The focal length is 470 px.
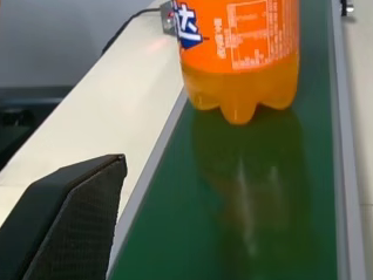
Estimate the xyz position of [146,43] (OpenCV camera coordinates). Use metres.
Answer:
(-0.046, -0.112, 0.549)

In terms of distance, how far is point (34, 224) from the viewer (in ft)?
0.227

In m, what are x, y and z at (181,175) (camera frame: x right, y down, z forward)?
(-0.002, 0.016, 0.209)

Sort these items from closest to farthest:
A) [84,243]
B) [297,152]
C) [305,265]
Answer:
1. [84,243]
2. [305,265]
3. [297,152]

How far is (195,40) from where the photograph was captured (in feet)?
0.757

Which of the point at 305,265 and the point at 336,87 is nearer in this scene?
the point at 305,265

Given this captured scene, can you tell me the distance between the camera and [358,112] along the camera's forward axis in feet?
1.173

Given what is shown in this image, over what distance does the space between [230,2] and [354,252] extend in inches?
4.86

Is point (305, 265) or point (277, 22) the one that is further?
point (277, 22)

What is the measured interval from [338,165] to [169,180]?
0.074 m

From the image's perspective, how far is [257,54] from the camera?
8.77 inches

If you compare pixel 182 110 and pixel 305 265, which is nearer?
pixel 305 265

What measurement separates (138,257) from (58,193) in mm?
102

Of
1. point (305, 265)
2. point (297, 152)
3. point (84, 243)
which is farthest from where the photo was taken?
point (297, 152)

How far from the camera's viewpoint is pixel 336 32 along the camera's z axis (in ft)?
1.071

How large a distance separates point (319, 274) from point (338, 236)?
2.0 centimetres

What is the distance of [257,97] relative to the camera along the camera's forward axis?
233 mm

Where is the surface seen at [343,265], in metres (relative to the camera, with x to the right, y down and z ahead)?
(0.054, 0.043, 0.155)

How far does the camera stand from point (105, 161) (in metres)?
0.097

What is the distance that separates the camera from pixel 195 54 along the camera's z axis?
0.234 m

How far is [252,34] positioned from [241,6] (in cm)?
1.4

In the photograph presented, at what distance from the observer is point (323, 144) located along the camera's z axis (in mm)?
211
